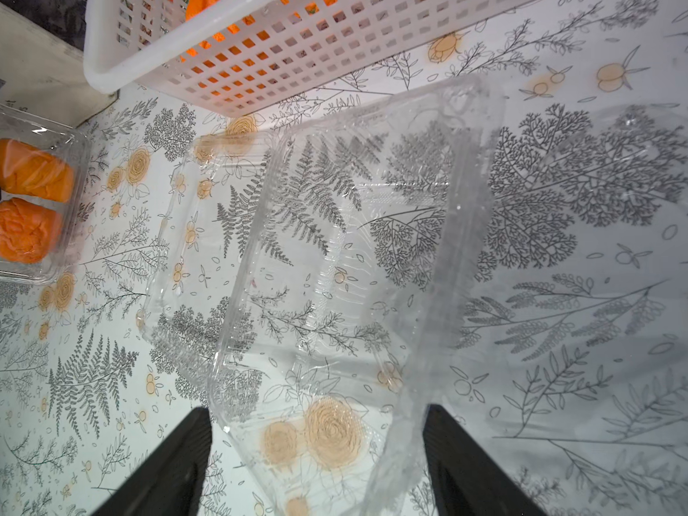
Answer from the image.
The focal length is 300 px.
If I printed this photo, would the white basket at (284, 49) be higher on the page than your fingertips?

Yes.

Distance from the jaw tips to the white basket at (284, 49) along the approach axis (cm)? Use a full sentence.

Along the gripper's pointing direction, the white basket at (284, 49) lies ahead of the fingertips by 16.7 cm.

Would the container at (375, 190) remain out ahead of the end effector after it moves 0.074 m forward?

Yes

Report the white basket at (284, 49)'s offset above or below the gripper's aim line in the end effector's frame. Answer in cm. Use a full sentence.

For the arm to point straight at the white basket at (284, 49), its up/down shift in the end effector's frame is 11.3 cm up.

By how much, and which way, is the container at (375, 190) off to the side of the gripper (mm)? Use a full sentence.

Lining my fingers up with the container at (375, 190) takes a sideways move of 42 mm to the right.

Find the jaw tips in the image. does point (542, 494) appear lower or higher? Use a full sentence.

In the image, point (542, 494) appears lower than the jaw tips.

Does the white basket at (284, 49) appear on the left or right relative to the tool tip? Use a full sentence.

Measured against the claw, the white basket at (284, 49) lies left.

